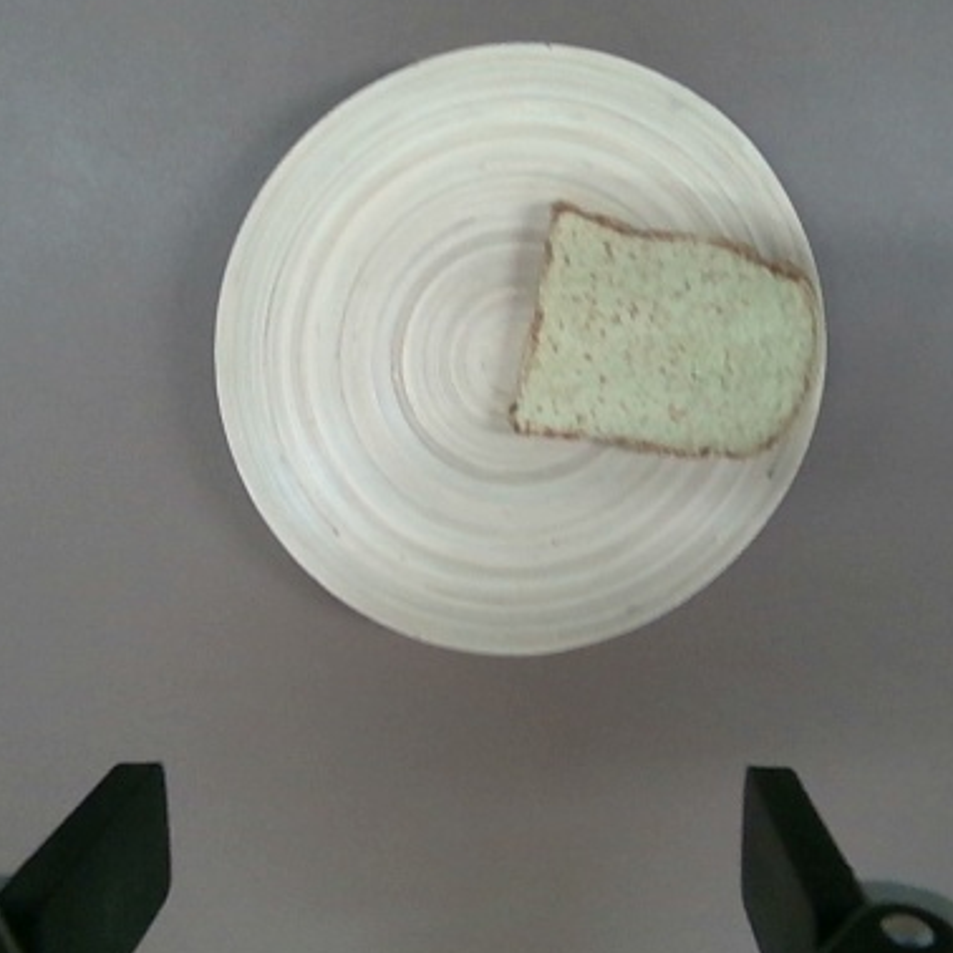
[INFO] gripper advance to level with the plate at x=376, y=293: 13.2 inches
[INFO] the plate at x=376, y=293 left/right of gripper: left
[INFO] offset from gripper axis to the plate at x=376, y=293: left: 2.4 inches, up: 4.5 inches
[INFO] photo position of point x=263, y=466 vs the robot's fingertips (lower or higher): higher
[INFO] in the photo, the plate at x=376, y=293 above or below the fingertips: above
